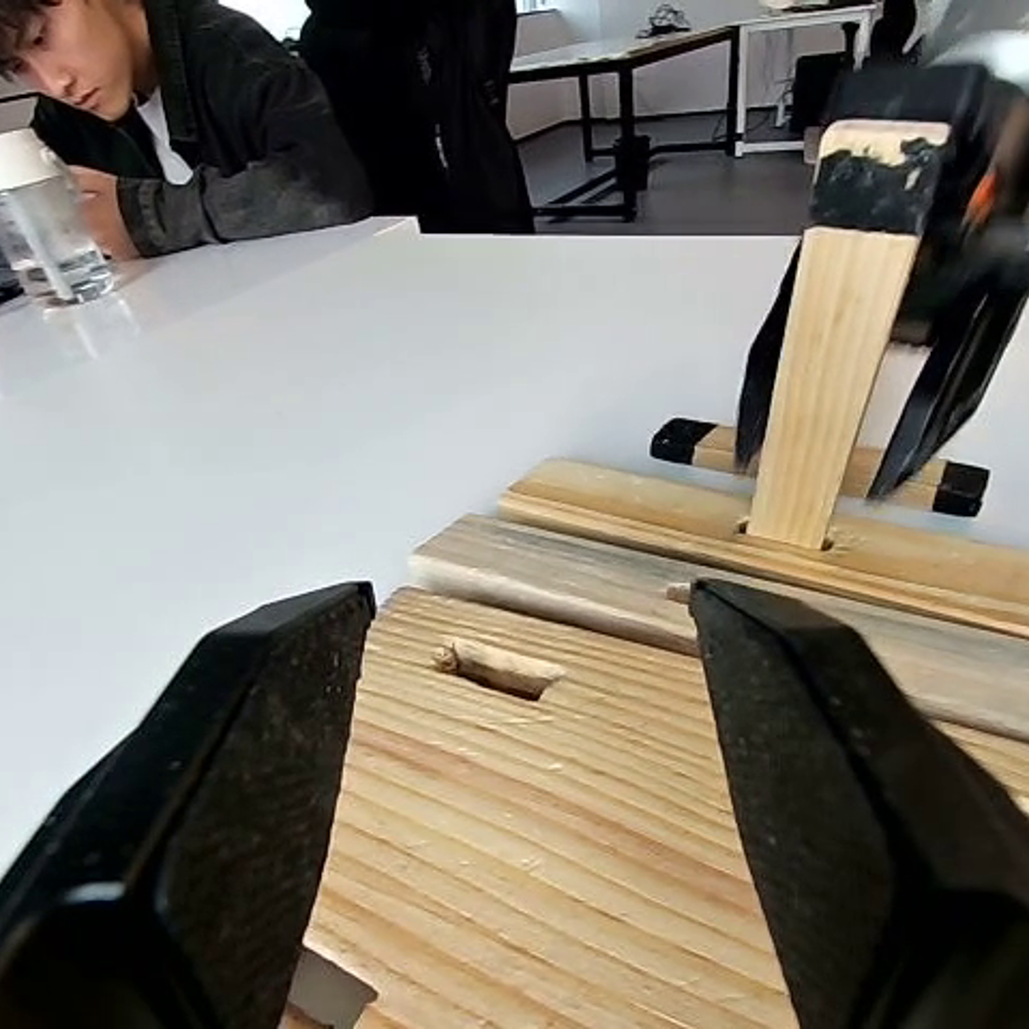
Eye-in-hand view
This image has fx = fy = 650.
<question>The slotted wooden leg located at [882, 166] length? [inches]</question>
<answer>My estimate is 4.8 inches.</answer>
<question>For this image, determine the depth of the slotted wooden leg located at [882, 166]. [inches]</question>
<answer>6.3 inches, roughly.</answer>
